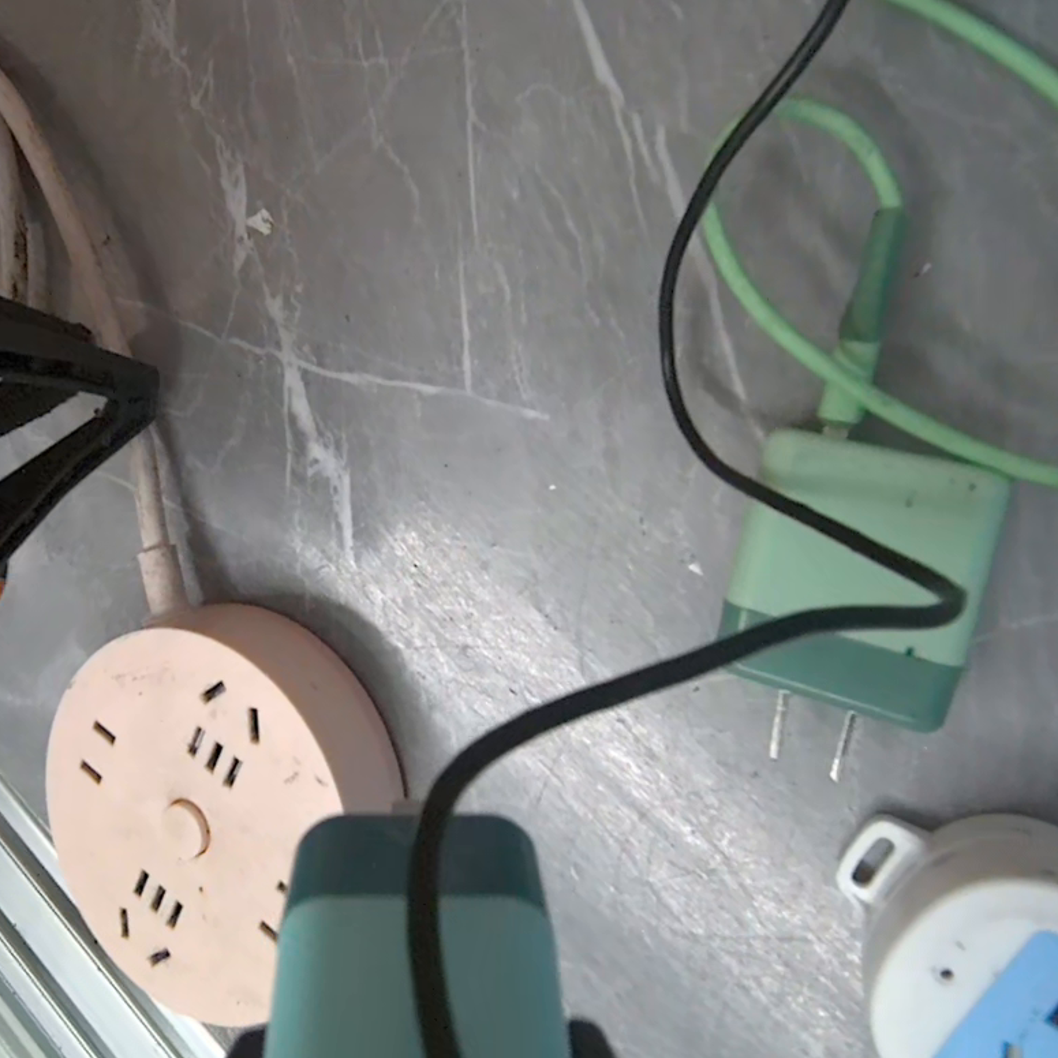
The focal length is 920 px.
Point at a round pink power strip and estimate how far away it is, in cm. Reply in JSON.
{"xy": [220, 735], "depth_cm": 22.9}
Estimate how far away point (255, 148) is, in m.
0.236
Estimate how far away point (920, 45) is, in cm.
17.1
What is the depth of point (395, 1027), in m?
0.078
